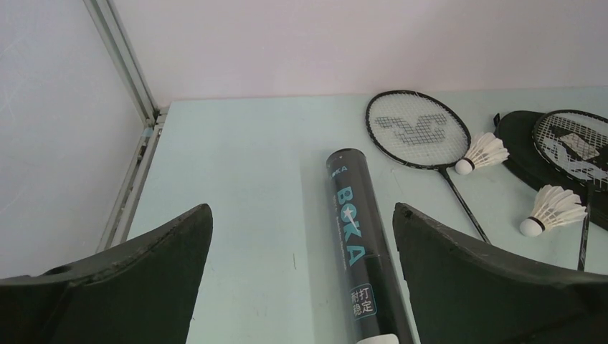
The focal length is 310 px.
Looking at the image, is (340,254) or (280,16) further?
(280,16)

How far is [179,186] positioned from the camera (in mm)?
515

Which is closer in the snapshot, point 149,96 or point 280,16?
point 280,16

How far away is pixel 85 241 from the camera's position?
453 millimetres

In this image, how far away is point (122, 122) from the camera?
57.9cm

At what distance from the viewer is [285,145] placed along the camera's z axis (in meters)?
0.582

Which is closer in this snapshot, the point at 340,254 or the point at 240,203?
the point at 340,254

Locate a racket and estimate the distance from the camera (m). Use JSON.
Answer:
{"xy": [419, 130], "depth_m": 0.614}

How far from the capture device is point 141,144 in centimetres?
62.5

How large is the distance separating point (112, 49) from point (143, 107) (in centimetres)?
13.3

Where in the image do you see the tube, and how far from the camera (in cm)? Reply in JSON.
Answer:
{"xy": [356, 244], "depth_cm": 38.9}

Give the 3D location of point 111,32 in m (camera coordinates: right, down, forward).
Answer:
(-0.341, -0.247, 0.536)

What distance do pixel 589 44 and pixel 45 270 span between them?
40.93 inches

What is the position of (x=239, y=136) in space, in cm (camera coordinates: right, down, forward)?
(-12.9, -7.1, 59.7)

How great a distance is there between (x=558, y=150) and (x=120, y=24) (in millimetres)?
837

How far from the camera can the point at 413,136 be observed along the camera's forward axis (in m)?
0.601

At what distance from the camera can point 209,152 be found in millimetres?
569

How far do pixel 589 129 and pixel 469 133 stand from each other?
238 mm

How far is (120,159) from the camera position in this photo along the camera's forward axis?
563 millimetres
